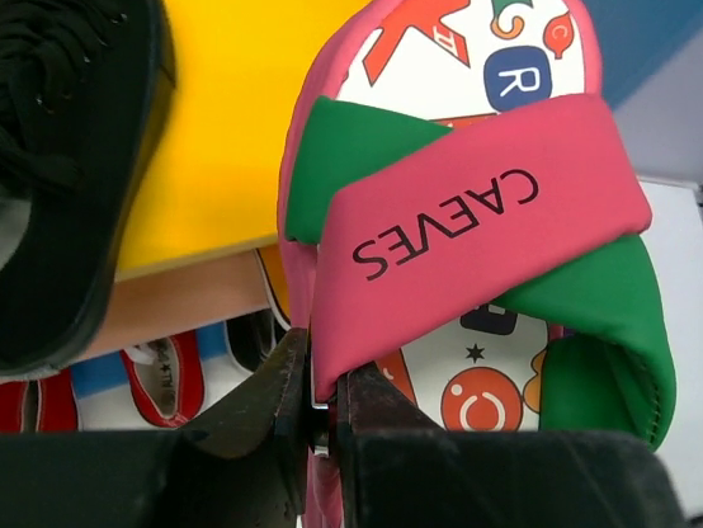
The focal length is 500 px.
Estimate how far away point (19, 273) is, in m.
0.182
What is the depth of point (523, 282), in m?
0.117
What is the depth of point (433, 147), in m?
0.125
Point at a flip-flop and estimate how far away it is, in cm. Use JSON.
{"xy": [485, 232], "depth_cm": 11.4}
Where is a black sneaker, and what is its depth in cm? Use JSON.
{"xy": [59, 112], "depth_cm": 20.0}
